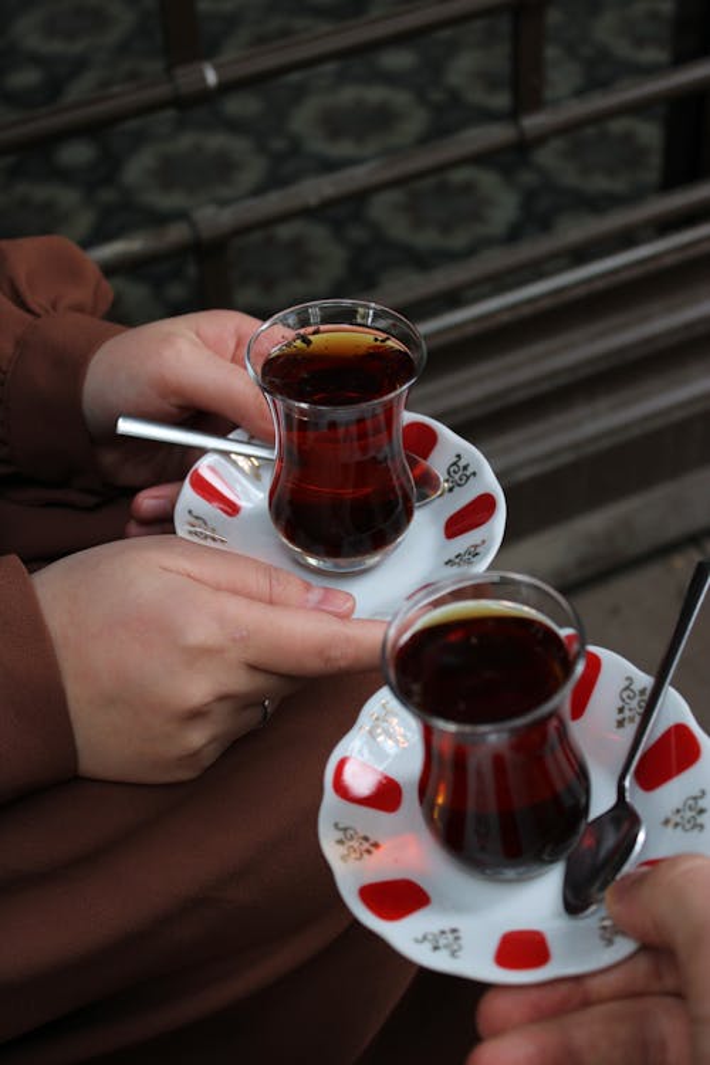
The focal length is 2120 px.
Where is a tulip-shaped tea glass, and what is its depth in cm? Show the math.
Pixel: (494, 717)
Endpoints: (472, 578), (520, 876)
Span in pixels = √((520 - 472)² + (876 - 578)²) = 302 px
Real span ≈ 8.5 cm
Depth = focal length × real span / span in pixels = 2120 × 8.5 / 302 = 59.7 cm
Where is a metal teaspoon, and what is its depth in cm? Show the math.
Pixel: (230, 446)
Endpoints: (117, 423), (446, 486)
Span in pixels = √((446 - 117)² + (486 - 423)²) = 335 px
Real span ≈ 11.6 cm
Depth = focal length × real span / span in pixels = 2120 × 11.6 / 335 = 73.4 cm
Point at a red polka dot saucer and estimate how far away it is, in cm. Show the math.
Pixel: (413, 560)
Endpoints: (175, 514), (504, 523)
Span in pixels = √((504 - 175)² + (523 - 514)²) = 329 px
Real span ≈ 11.3 cm
Depth = focal length × real span / span in pixels = 2120 × 11.3 / 329 = 72.8 cm
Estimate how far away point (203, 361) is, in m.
0.741
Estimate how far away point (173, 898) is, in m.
0.627
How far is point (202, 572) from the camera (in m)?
0.659
